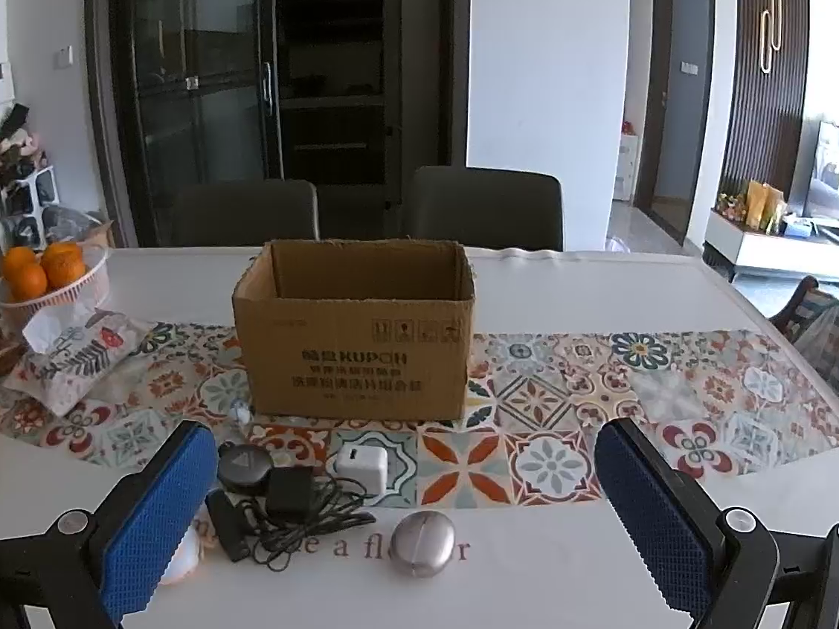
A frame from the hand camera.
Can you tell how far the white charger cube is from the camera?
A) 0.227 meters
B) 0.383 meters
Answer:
B)
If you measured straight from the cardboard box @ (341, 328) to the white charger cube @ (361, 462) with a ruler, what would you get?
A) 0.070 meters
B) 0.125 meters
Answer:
B)
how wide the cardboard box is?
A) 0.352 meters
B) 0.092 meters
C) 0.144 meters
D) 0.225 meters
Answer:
D)
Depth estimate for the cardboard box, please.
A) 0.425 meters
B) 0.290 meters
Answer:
A)
